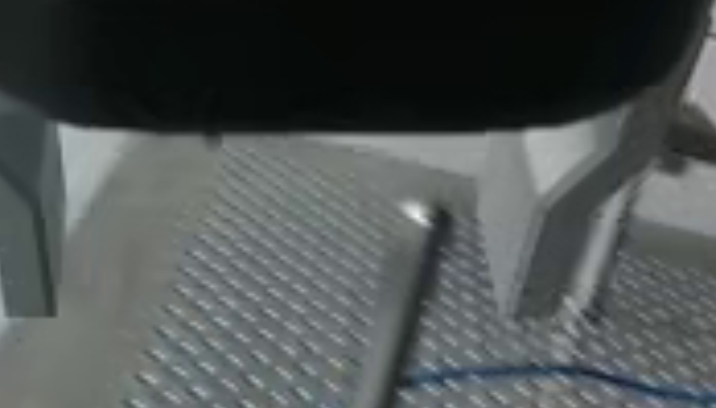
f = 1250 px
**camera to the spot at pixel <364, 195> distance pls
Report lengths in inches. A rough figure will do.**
around 28 inches

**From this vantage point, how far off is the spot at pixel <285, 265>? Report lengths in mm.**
around 605 millimetres

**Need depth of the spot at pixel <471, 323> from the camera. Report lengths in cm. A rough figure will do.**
around 60 centimetres

